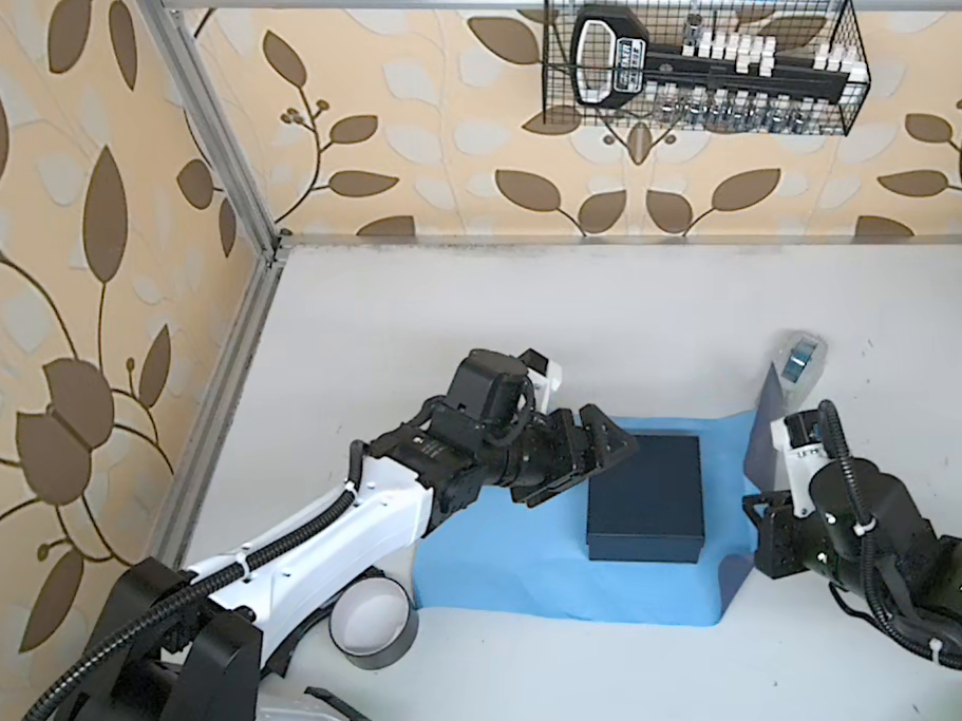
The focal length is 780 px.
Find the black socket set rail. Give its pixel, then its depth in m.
(749, 75), 0.830 m
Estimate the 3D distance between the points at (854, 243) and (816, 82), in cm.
47.3
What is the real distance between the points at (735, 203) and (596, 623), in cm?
66.2
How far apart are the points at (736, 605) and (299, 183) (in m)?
0.87
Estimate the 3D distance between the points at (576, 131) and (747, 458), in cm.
54.3
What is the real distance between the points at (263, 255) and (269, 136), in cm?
22.8
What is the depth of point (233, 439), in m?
1.02
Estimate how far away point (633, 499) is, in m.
0.88
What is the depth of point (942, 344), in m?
1.10
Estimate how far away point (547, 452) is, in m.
0.74
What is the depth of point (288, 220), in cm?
124.5
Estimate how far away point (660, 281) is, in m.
1.23
